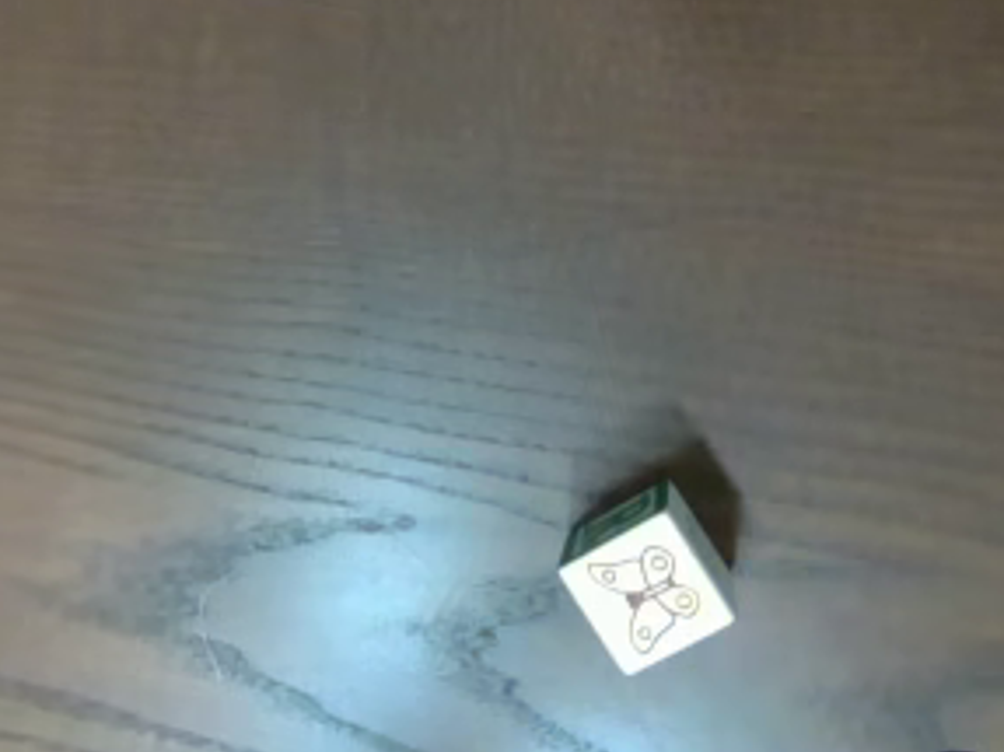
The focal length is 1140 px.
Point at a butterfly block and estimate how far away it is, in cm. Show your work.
Position in the image: (645, 568)
Opposite edges: (583, 610), (711, 546)
Span in pixels = √((711 − 583)² + (610 − 546)²) = 143 px
True span ≈ 3.3 cm
Depth = focal length × true span ÷ span in pixels = 1140 × 3.3 ÷ 143 = 26.3 cm
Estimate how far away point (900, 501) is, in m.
0.273
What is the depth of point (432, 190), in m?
0.287
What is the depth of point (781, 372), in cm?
27.5
